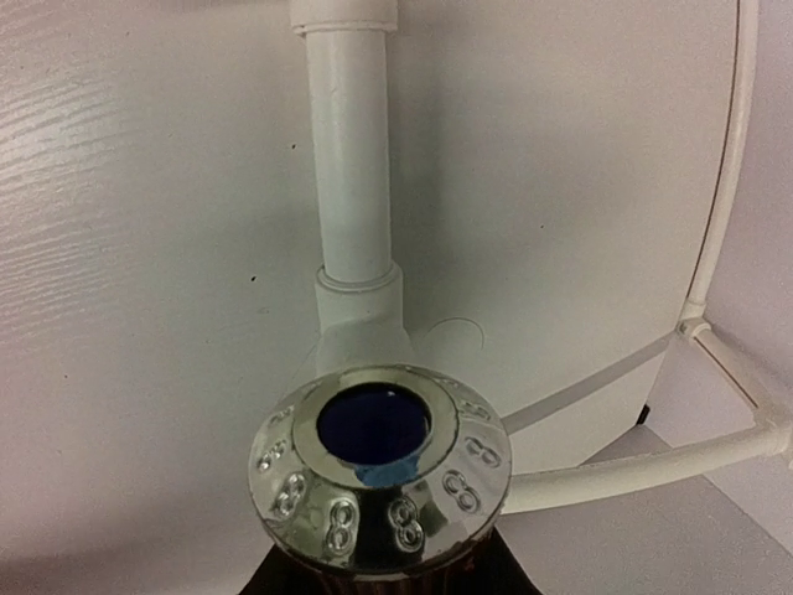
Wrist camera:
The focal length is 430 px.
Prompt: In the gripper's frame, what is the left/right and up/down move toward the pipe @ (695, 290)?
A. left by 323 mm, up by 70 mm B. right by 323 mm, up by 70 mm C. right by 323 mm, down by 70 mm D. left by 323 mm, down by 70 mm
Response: C.

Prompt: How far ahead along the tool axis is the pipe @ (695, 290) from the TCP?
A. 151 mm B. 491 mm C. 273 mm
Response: C.

